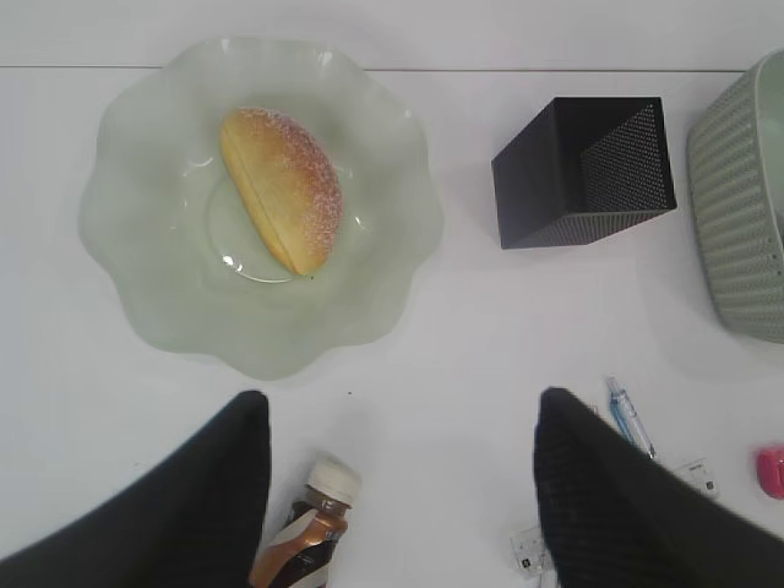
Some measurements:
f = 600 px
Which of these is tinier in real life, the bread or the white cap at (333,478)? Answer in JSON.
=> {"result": "white cap"}
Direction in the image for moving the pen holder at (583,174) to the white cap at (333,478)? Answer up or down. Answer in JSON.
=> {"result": "down"}
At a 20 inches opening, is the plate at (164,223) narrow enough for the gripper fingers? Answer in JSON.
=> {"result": true}
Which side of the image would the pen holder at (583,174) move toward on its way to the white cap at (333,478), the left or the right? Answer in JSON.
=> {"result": "left"}
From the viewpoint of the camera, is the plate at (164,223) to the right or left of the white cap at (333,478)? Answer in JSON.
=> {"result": "left"}
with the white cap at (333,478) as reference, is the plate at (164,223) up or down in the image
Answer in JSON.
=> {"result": "up"}
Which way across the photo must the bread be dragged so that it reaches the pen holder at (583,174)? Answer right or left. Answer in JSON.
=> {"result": "right"}
